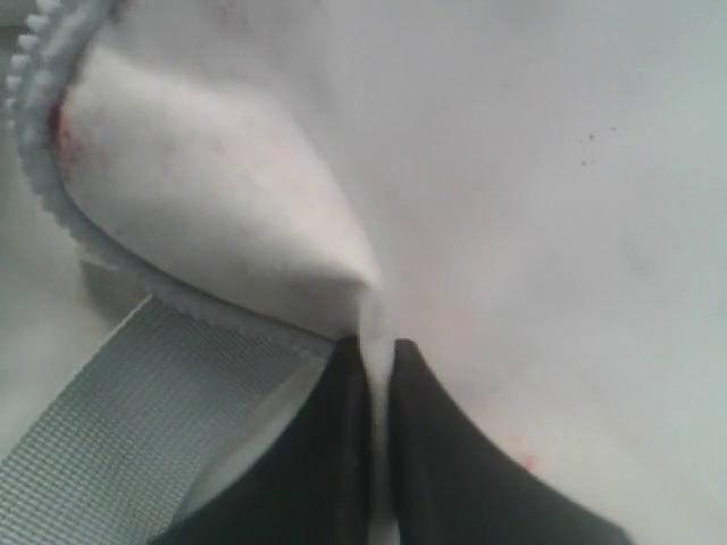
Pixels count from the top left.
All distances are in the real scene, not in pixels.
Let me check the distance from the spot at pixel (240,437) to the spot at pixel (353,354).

Just about 5.8 centimeters.

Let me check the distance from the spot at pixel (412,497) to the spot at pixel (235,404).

Just about 9.2 centimeters.

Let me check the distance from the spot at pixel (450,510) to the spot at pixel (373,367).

Just about 4.3 centimeters.

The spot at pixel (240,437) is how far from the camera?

Maybe 14.8 centimeters.

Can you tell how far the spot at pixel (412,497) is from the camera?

Somewhere near 6.5 centimeters.

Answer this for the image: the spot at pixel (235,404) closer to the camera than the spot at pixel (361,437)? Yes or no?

no

